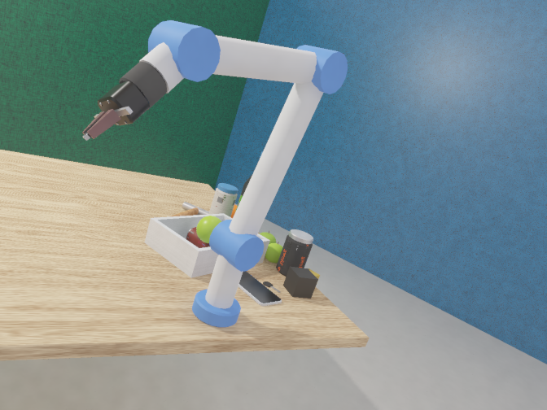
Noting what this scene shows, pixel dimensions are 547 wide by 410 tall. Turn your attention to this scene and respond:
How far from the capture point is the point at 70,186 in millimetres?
1410

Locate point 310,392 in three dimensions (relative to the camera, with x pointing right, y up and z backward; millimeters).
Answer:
(179, -920, -2165)

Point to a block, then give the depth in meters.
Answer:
[300, 282], 1.165 meters

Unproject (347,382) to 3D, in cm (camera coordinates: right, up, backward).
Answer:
(38.6, -94.0, -234.9)

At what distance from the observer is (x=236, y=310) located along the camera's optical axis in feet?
3.074

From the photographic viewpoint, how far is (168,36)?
0.641 metres

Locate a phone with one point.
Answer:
(257, 290)

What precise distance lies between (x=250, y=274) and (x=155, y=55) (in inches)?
27.98

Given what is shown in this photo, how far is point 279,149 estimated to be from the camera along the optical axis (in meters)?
0.863

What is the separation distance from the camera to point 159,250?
3.784 ft

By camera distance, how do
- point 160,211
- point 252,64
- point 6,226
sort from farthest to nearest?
point 160,211 > point 6,226 > point 252,64

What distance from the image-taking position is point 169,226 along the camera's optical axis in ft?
4.015

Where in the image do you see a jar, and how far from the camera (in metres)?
[295, 250], 1.259 metres

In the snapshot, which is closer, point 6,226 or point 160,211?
point 6,226

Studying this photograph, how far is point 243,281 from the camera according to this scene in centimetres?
114.2

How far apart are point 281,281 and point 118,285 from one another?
0.476 metres

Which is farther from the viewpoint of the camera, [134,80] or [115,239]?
[115,239]

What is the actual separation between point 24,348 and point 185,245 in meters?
0.471

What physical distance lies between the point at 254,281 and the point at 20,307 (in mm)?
577

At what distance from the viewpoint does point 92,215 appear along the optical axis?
4.081 feet
